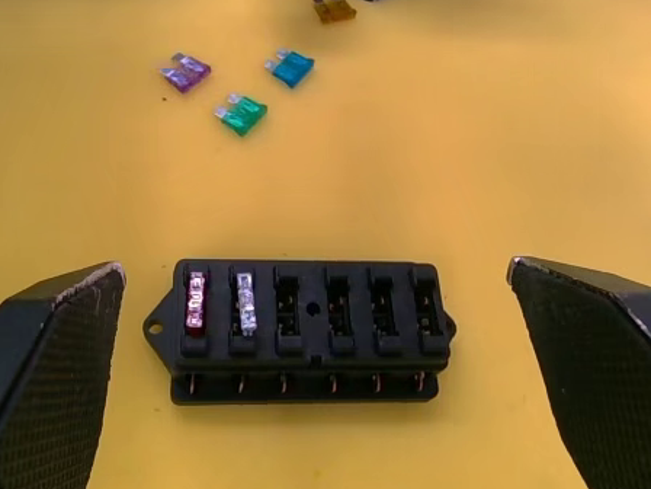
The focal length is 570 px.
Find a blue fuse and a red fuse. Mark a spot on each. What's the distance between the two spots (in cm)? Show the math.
Blue fuse: pixel (294, 64), depth ≈ 25.7 cm
Red fuse: pixel (195, 322), depth ≈ 16.6 cm
Gap across the image ≈ 10.7 cm
Depth gap = 25.7 − 16.6 = 9.1 cm
Straight-line distance = √(gap across the image² + depth gap²) = √(10.7² + 9.1²) = 14.0 cm
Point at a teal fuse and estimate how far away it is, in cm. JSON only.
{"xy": [246, 111], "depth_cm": 24.2}
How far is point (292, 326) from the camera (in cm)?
17.8
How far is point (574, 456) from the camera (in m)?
0.086
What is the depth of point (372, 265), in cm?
18.6
